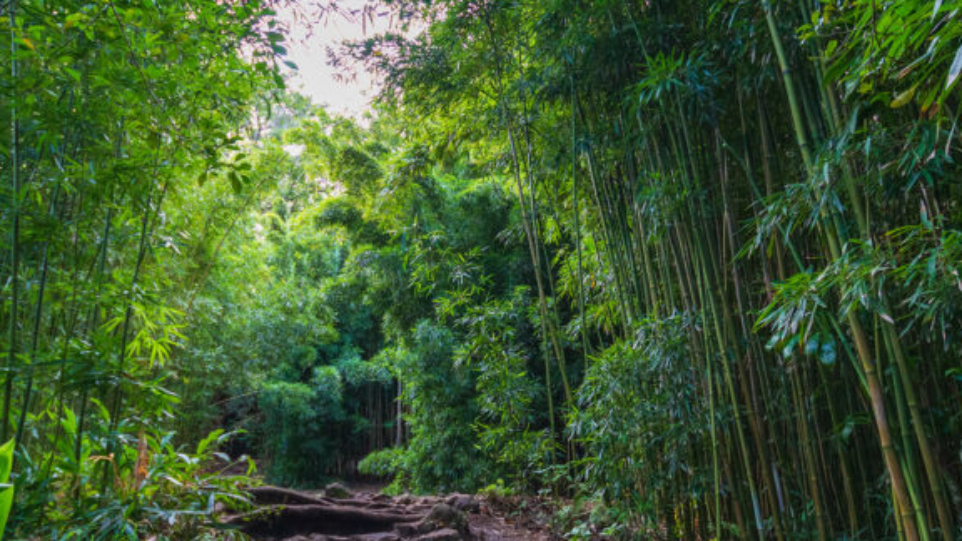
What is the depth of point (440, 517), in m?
3.041
